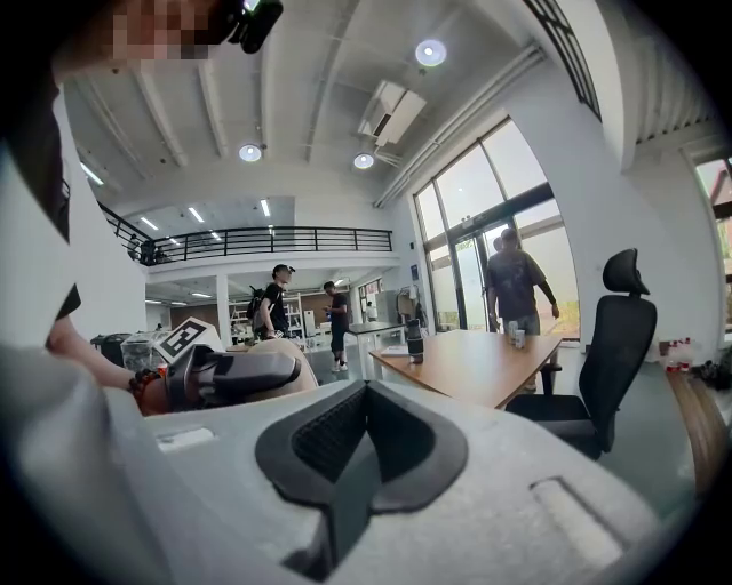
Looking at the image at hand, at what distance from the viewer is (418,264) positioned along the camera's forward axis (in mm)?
4477

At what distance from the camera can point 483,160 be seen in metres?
2.584

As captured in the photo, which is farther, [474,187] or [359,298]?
[359,298]

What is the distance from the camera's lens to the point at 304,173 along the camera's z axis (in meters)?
4.506

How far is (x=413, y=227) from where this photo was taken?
14.655 ft

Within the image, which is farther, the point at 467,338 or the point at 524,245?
the point at 524,245

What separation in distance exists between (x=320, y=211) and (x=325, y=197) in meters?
0.550

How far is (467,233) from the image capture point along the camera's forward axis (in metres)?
3.238

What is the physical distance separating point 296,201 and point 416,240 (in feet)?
11.835

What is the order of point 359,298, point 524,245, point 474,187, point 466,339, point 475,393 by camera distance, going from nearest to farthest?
point 475,393 < point 466,339 < point 524,245 < point 474,187 < point 359,298

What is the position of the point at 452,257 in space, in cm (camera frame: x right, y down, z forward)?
(192.0, -80.7, 368.1)

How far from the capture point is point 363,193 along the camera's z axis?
17.064 ft

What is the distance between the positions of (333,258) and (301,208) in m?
1.861

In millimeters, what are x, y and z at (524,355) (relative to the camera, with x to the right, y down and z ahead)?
(752, 305, 637)

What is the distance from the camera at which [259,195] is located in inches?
160.31

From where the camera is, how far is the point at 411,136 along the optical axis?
3.607m

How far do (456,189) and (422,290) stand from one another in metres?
2.618

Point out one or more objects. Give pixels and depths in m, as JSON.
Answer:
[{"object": "table", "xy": [486, 357], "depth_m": 0.762}]
